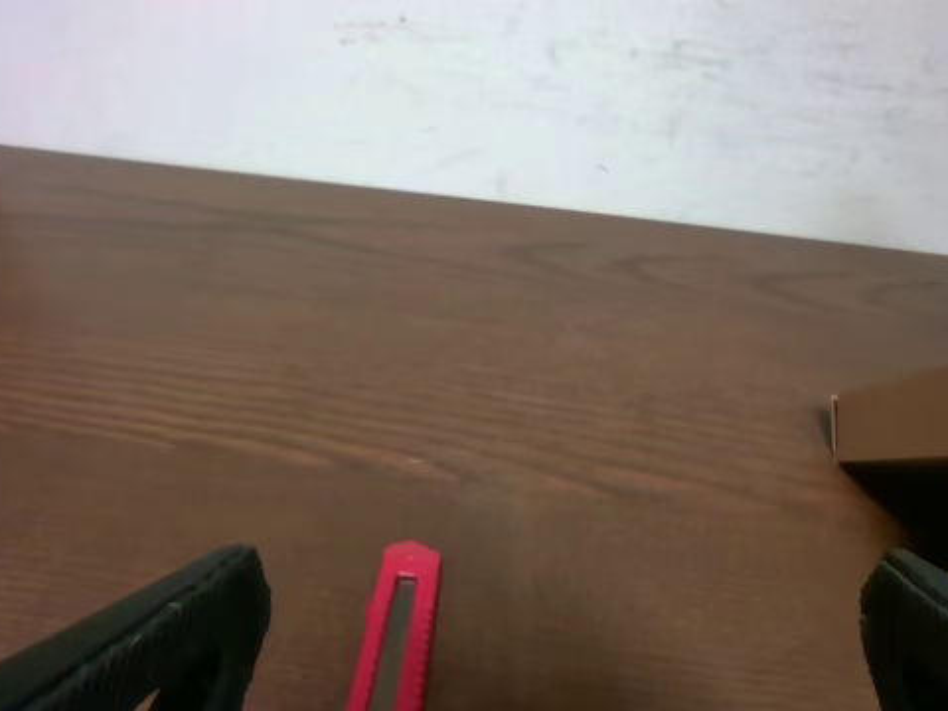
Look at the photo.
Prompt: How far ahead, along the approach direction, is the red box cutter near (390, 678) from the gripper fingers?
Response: ~8.3 cm

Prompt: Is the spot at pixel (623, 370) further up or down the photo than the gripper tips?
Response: up

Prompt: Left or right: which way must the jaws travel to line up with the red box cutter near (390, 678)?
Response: left

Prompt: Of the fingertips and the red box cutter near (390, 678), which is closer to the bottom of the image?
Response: the red box cutter near (390, 678)

